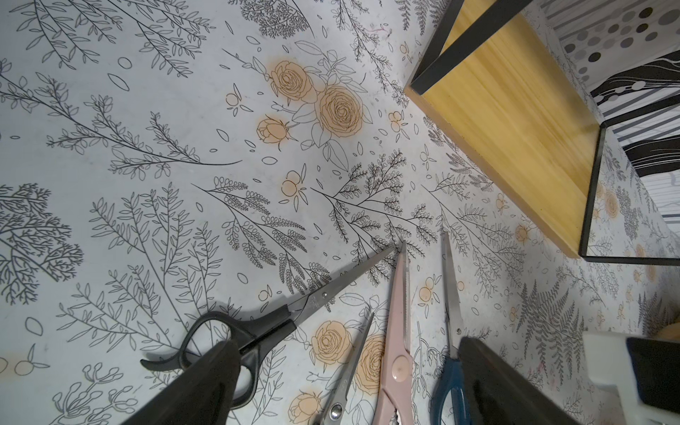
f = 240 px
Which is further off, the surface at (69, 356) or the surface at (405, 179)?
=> surface at (405, 179)
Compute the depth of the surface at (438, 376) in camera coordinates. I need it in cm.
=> 20.2
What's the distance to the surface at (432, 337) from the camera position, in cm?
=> 20.3
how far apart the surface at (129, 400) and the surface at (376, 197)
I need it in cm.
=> 18.3
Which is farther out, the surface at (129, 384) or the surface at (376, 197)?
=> surface at (376, 197)
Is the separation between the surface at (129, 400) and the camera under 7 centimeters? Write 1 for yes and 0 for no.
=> 0
